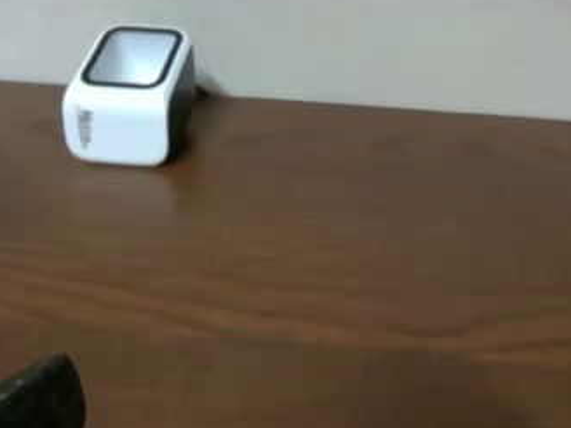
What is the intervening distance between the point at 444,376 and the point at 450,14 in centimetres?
38.1

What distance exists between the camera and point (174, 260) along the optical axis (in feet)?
1.28

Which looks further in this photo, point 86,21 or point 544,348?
point 86,21

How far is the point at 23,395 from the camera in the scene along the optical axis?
0.09m

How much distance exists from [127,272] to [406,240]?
0.19 m

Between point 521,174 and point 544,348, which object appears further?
point 521,174

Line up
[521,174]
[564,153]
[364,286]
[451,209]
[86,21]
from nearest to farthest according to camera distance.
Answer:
[364,286] → [451,209] → [521,174] → [564,153] → [86,21]

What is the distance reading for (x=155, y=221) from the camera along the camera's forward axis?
1.405 feet

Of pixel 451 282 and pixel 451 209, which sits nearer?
pixel 451 282

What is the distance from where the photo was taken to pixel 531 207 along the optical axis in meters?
0.44

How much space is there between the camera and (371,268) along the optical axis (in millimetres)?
379

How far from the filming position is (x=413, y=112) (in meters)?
0.59

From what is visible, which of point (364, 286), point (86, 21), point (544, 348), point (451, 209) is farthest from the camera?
point (86, 21)

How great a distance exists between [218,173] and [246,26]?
0.18 metres

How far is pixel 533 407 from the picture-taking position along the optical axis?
0.28 m

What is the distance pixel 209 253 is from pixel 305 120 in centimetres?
22.8

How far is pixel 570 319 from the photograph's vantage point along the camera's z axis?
333 millimetres

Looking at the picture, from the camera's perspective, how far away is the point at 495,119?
582 mm

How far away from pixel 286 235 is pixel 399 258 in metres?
0.08

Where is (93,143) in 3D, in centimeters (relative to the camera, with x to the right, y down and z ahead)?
(-15.5, -5.8, 48.2)

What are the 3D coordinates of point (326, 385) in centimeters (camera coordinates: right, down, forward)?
(2.2, 9.0, 30.1)

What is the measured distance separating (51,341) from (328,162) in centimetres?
26.4

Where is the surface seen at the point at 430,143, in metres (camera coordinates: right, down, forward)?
(0.142, -0.068, 0.534)
